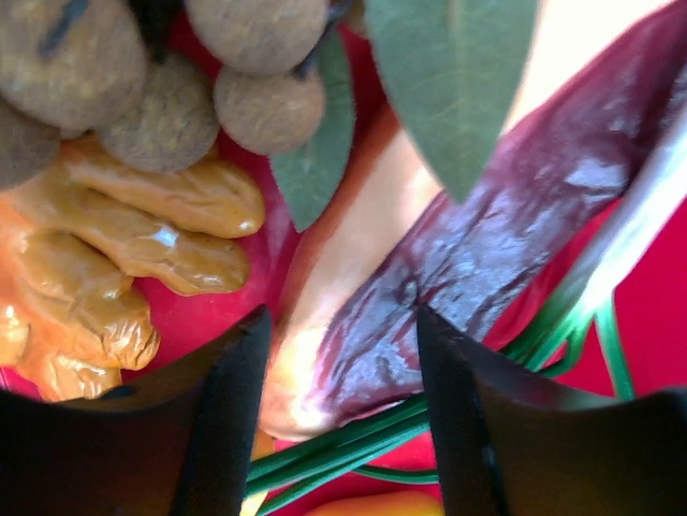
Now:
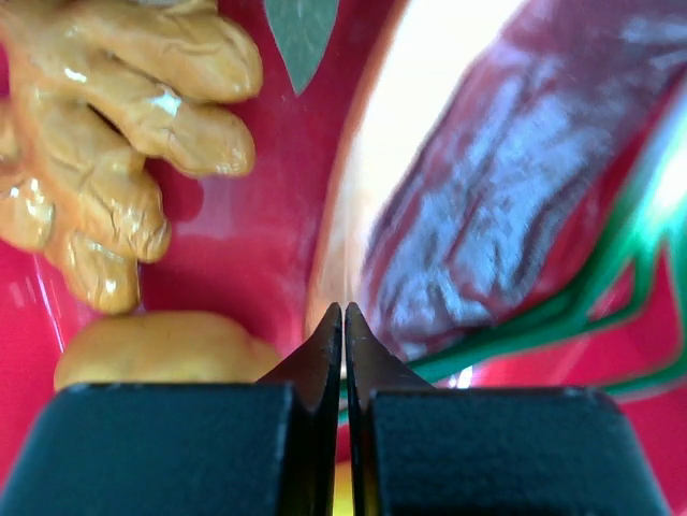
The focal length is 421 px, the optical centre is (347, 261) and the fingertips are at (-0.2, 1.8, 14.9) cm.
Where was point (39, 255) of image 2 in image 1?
[8, 369]
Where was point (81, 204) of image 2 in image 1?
[68, 331]
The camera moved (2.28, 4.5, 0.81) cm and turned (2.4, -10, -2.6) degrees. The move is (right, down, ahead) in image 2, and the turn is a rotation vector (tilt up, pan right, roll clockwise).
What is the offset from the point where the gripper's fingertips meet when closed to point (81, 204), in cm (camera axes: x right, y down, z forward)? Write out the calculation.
Same point in image 1: (68, 331)
Lens distortion: small
Without the rotation = (68, 331) rotated by (-2.4, 10, 2.6) degrees = (159, 332)
Parallax in y = 332 − 204 = 128 px
Pixels from centre = 332 − 261 = 71 px
Depth = (focal length × move down − pixels from centre × move ahead) / parallax = (421 × 4.5 − 71 × 0.81) / 128 = (1894.5 − 57.51) / 128 = 1836.99 / 128 = 14.4 cm
Right of the camera ≈ -9.3 cm
Down from the camera ≈ -1.9 cm
Offset = (right, down, depth) − fingertips = (-9.3, -1.9, 14.4) − (-0.2, 1.8, 14.9) = (-9.1, -3.7, -0.5) cm
Between the fingers? no
